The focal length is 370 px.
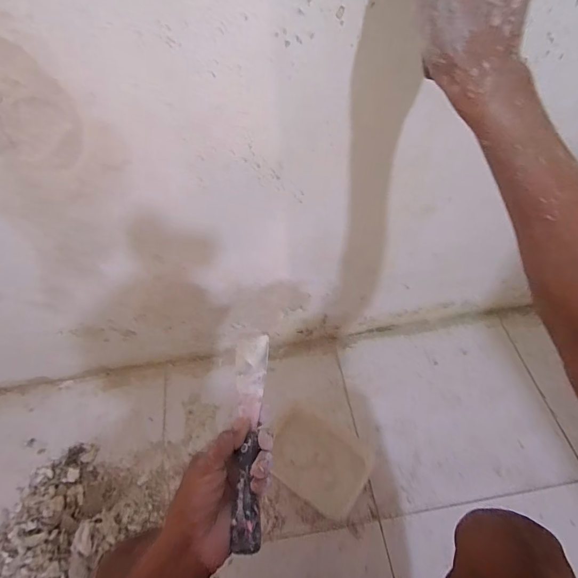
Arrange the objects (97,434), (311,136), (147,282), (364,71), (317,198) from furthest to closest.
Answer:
(97,434)
(147,282)
(317,198)
(311,136)
(364,71)

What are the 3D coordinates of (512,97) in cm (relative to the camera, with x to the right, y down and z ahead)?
(15.8, -13.5, 26.0)

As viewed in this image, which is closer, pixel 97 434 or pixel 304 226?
pixel 304 226

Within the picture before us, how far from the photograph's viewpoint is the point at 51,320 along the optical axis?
0.67 metres

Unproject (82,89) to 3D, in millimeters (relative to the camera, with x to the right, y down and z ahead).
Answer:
(-206, -199, 368)

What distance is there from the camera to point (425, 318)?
0.86 m

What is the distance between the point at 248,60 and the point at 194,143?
0.11 metres

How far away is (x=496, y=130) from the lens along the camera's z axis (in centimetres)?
26.2

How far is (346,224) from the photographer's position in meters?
0.56

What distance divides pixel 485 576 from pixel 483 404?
49.6 centimetres

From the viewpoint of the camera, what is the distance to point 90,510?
0.70 metres

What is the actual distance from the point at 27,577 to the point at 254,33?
0.90 m

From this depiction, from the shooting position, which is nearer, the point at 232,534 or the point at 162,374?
the point at 232,534

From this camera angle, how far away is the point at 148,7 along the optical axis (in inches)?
12.64

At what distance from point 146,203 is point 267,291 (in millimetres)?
278

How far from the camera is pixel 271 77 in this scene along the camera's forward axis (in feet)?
1.24

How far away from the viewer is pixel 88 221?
49.5 centimetres

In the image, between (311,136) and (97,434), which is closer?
(311,136)

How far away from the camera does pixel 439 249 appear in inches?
26.65

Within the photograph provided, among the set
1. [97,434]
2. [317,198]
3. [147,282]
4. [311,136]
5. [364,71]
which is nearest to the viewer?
[364,71]

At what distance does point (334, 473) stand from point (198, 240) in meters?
0.50

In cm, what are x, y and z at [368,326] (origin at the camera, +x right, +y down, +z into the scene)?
(18.4, 8.6, 85.6)

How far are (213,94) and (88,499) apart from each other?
0.76 metres
